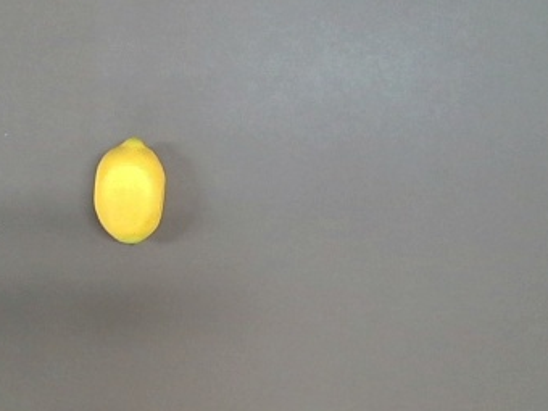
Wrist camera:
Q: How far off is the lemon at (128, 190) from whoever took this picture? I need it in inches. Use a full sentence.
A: The photo places the lemon at (128, 190) at a depth of 20.6 in.
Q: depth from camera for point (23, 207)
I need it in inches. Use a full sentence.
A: The estimated depth of point (23, 207) from the camera is 22.1 in.
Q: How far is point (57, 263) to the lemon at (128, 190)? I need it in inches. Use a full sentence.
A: In the real scene, point (57, 263) and the lemon at (128, 190) are separated by 4.6 in, point to point.
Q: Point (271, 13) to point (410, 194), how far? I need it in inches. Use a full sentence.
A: Measured point to point, point (271, 13) and point (410, 194) are 8.1 in apart.
